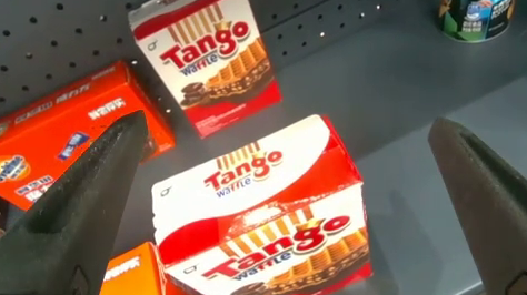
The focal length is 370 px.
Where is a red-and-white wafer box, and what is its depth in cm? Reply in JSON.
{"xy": [260, 211], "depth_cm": 16.4}
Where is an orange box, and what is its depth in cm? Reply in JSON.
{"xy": [18, 153], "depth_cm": 33.1}
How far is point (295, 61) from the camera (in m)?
0.43
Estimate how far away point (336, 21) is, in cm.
41.3
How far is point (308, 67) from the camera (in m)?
0.42
